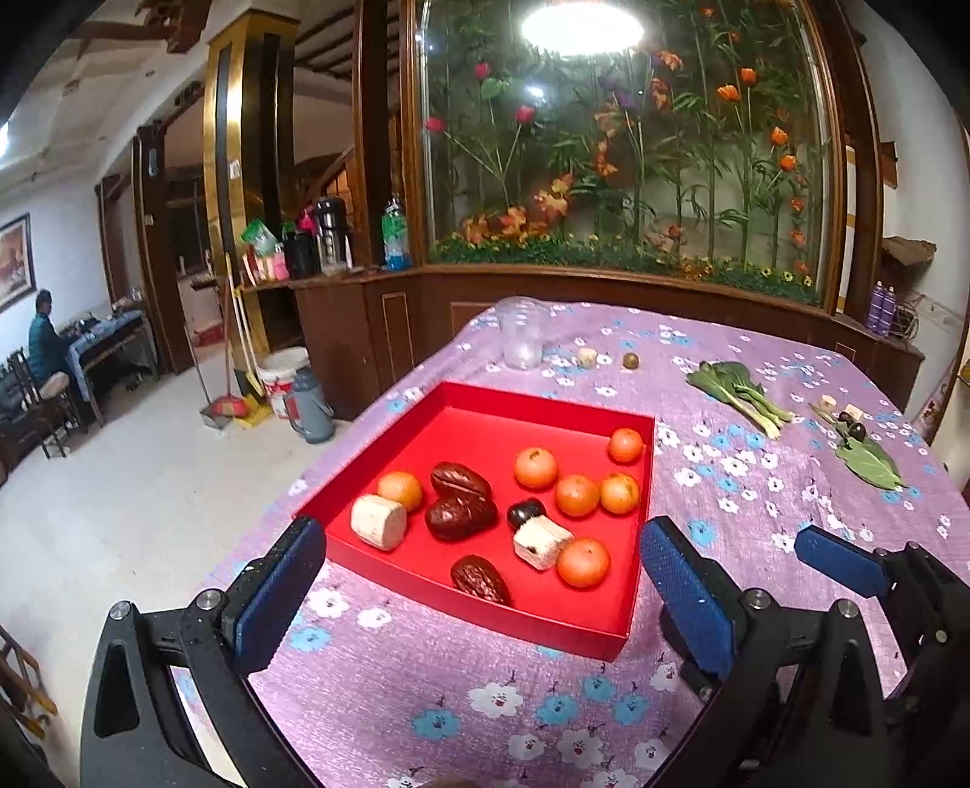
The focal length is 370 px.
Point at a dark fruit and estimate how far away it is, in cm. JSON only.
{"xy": [525, 514], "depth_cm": 25.7}
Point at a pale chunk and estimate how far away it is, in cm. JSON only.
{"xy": [585, 357], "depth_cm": 51.0}
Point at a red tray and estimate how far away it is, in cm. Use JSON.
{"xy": [485, 397], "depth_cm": 40.4}
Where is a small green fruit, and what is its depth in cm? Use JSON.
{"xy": [630, 359], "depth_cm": 50.8}
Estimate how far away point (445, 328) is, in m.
1.605
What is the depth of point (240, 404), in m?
1.884
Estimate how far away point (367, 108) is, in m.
1.206
